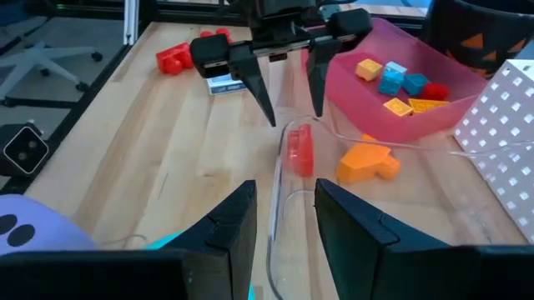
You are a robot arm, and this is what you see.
**Question:** Is the gripper opening of 75 mm too narrow to fit around the teal die near 414,82?
A. No
B. Yes
**Answer:** A

**Question:** Which way across the photo must the teal die near 414,82 be dragged so that it reaches the purple die near 36,229? Choose right or left.
A. right
B. left
**Answer:** B

**Question:** Is the teal die near 414,82 supposed to come closer to the camera or go farther from the camera to get to the purple die near 36,229?
A. farther
B. closer
**Answer:** B

**Question:** With respect to the picture, does the purple die near 36,229 head down or up to reach the teal die near 414,82?
A. down
B. up
**Answer:** B

